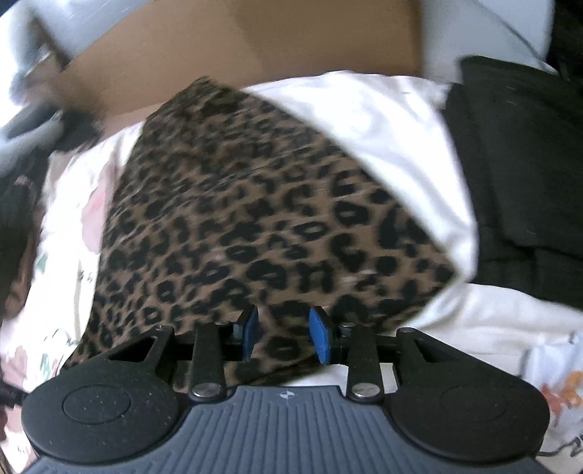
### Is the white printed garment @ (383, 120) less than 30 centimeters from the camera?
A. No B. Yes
B.

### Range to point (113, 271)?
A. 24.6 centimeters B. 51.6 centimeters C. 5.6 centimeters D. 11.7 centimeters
A.

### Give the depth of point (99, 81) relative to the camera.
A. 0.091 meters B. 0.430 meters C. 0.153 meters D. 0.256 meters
B.

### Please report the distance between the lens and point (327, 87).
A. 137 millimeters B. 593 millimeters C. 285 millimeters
C.

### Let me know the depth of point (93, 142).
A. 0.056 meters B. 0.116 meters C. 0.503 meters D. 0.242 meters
C.

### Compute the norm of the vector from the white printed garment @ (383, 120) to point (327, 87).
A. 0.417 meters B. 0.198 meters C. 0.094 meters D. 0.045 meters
C.

